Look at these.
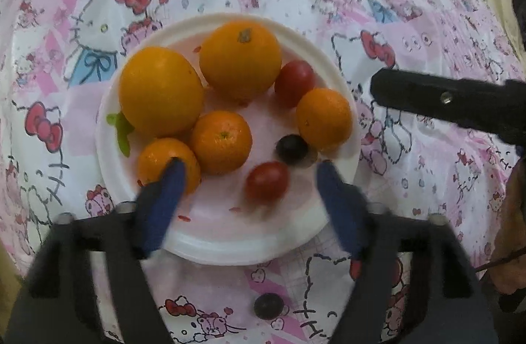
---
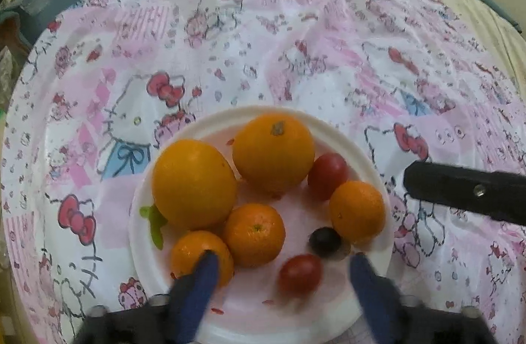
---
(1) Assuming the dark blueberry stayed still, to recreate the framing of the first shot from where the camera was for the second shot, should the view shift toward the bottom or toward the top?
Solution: toward the bottom
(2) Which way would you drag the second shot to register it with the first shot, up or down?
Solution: up
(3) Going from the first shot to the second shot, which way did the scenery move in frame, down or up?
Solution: down
